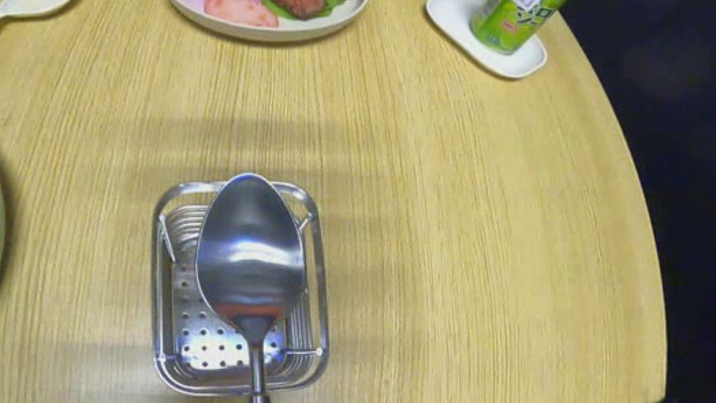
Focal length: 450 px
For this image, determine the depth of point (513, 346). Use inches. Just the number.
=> 12.5
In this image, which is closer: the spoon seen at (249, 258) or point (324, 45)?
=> spoon seen at (249, 258)
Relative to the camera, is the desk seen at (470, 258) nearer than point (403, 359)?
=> no
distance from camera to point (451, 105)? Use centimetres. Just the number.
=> 38.9
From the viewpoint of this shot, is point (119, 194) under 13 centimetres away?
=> no
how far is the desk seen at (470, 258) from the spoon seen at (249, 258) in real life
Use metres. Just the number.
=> 0.224
